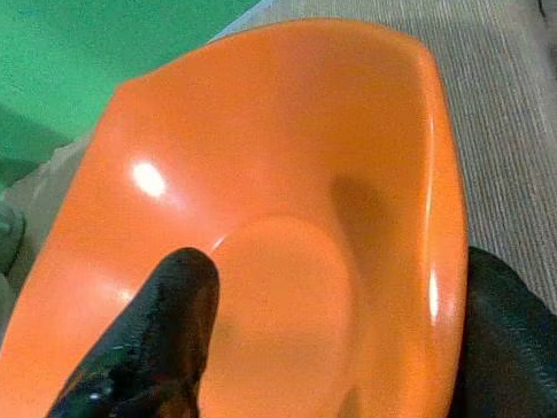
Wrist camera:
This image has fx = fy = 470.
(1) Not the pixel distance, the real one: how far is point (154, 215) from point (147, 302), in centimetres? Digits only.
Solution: 14.0
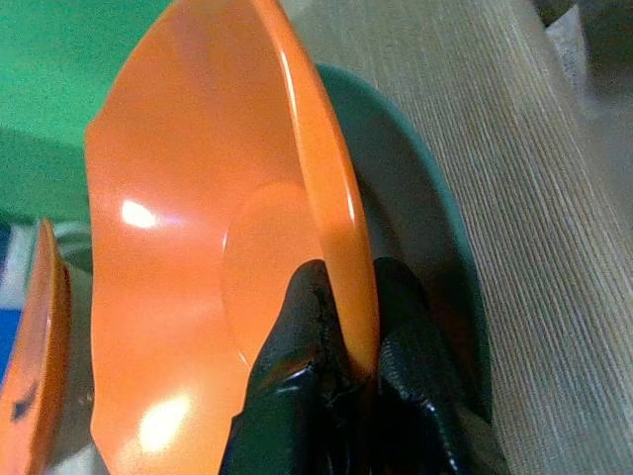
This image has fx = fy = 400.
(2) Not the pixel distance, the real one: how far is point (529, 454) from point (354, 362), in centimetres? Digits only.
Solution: 7.7
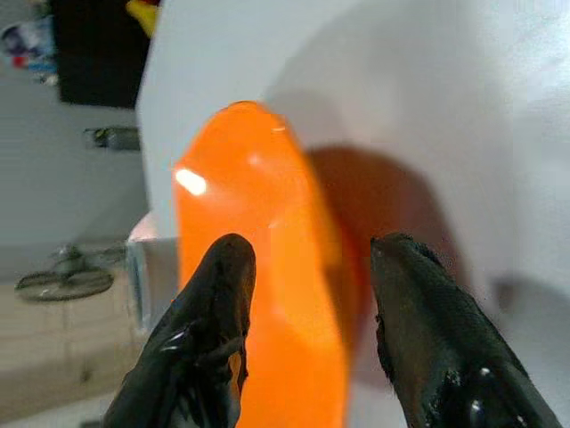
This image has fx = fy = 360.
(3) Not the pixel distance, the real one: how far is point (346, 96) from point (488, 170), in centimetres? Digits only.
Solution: 7.9
